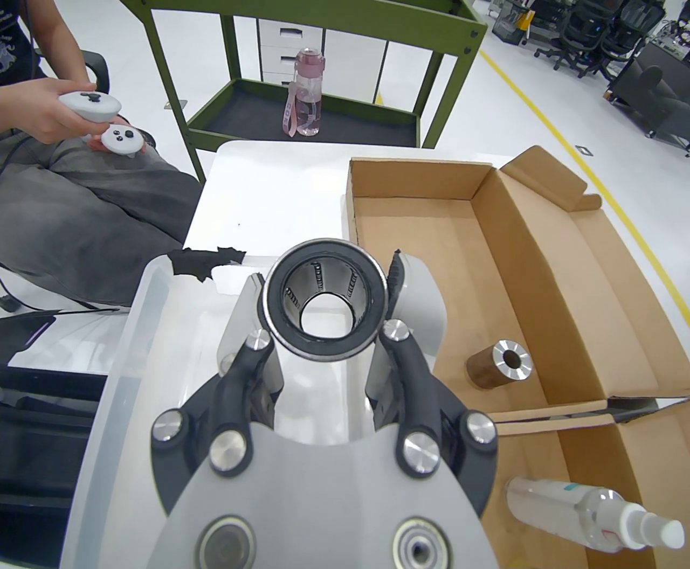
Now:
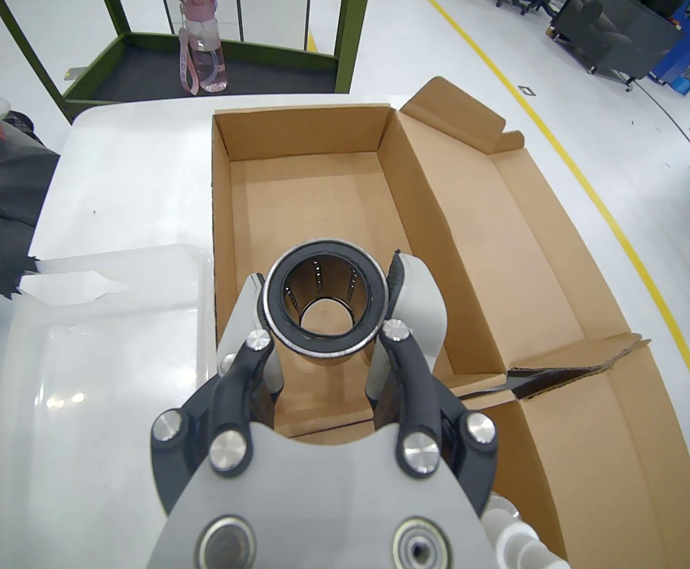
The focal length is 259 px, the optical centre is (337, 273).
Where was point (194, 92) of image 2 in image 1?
[291, 135]
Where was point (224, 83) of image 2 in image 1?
[317, 129]
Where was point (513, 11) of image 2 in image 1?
[570, 74]
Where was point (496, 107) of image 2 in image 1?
hidden
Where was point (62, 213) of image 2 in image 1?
[211, 221]
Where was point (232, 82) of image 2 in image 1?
[322, 129]
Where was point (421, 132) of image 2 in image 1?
[517, 189]
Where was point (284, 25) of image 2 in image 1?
[359, 80]
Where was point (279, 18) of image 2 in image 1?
[355, 75]
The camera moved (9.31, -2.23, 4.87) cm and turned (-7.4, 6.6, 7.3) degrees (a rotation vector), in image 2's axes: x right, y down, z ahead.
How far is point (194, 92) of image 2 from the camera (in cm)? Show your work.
In image 1: (291, 135)
Lens distortion: too large to triangulate
Depth ≈ 66.4 cm
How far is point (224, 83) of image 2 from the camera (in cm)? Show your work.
In image 1: (317, 129)
Lens distortion: too large to triangulate
Depth ≈ 68.3 cm
